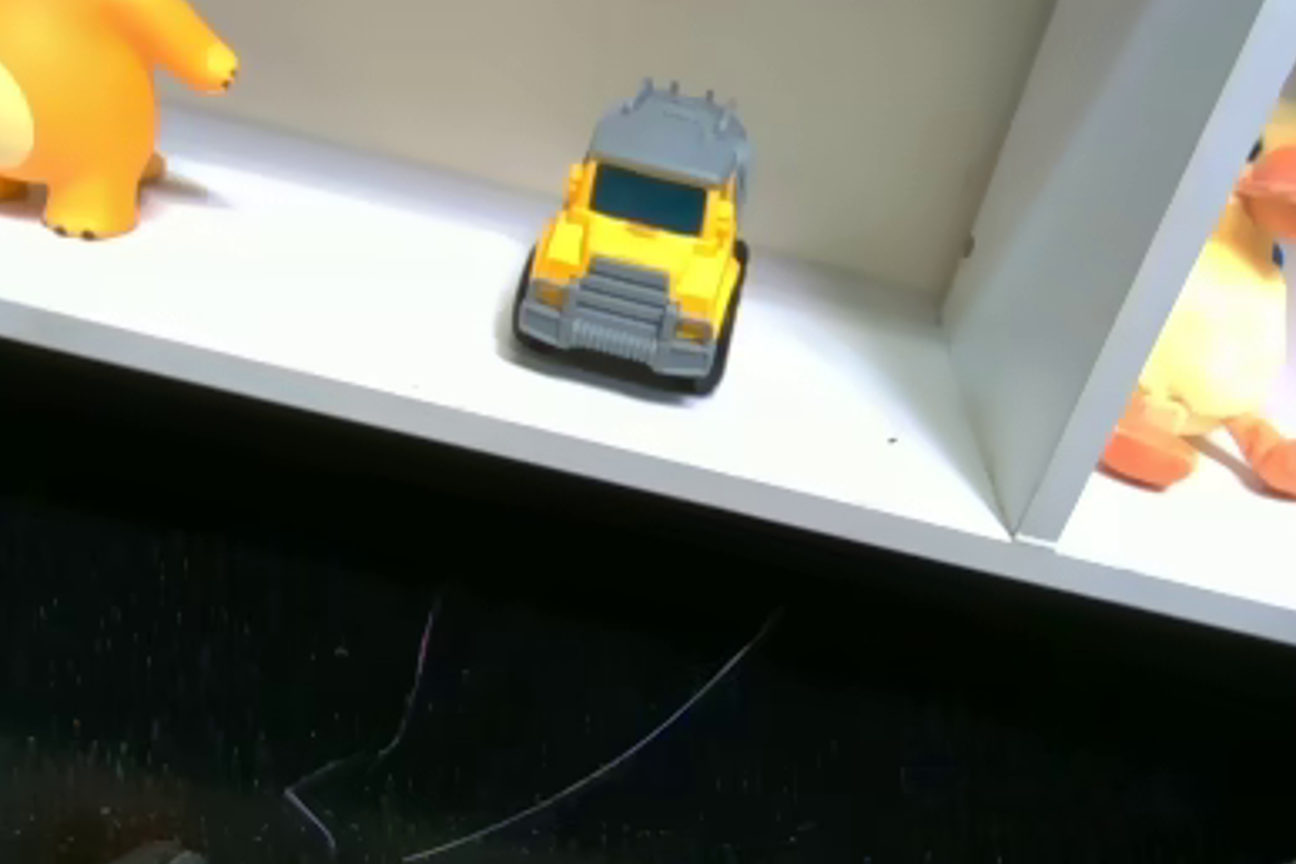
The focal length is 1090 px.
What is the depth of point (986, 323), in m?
0.38
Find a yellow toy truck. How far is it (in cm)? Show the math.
Location: (637, 239)
Edges: (611, 359), (697, 95)
Size in pixels = √((697 − 611)² + (359 − 95)²) = 278 px
Real size ≈ 7.8 cm
Distance from the camera = focal length × real size ÷ size in pixels = 1090 × 7.8 ÷ 278 = 30.6 cm
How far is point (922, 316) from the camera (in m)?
0.44
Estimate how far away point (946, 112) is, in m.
0.43
